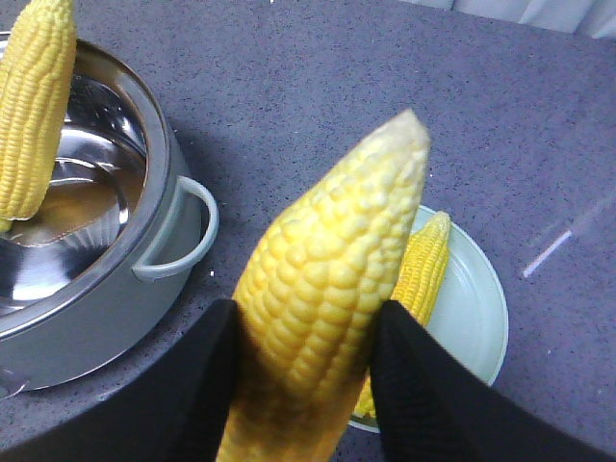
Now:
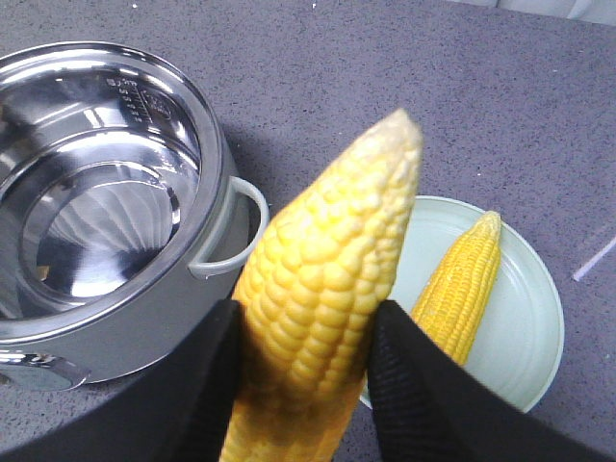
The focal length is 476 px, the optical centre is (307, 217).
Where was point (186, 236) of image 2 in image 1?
[131, 237]
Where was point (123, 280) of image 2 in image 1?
[65, 283]
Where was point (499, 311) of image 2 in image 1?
[447, 310]
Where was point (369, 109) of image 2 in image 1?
[325, 108]
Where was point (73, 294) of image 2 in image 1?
[13, 297]
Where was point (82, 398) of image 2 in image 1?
[22, 406]
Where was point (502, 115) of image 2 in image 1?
[455, 117]
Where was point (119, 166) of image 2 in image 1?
[63, 162]
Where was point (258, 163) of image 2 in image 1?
[212, 160]
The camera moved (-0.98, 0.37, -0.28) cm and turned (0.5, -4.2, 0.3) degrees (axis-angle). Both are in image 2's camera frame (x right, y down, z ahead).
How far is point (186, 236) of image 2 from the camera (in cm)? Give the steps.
In image 1: (131, 237)
Lens distortion: small
Without the rotation = (131, 237) rotated by (-0.5, 4.2, -0.3) degrees = (170, 241)
Disparity in x = 170 - 186 = -16 px
Pixels from centre = 170 - 307 = -137 px
Depth = (focal length · move right - pixels from centre · move ahead) / disparity = (476 · (-0.98) - (-137) · (-0.28)) / (-16) = (-466.48 - 38.36) / (-16) = -504.84 / (-16) = 31.6 cm
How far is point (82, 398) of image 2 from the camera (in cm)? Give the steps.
In image 1: (22, 406)
Lens distortion: small
Without the rotation = (22, 406) rotated by (-0.5, 4.2, -0.3) degrees = (68, 405)
Disparity in x = 68 - 82 = -14 px
Pixels from centre = 68 - 307 = -239 px
Depth = (focal length · move right - pixels from centre · move ahead) / disparity = (476 · (-0.98) - (-239) · (-0.28)) / (-14) = (-466.48 - 66.92) / (-14) = -533.4 / (-14) = 38.1 cm
